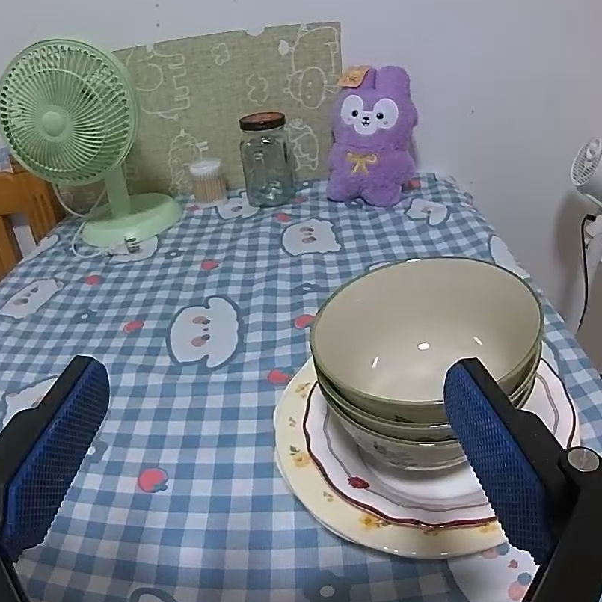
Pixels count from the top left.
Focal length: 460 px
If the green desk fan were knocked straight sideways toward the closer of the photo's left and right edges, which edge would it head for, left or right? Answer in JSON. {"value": "left"}
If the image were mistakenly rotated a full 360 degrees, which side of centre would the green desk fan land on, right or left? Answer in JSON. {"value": "left"}
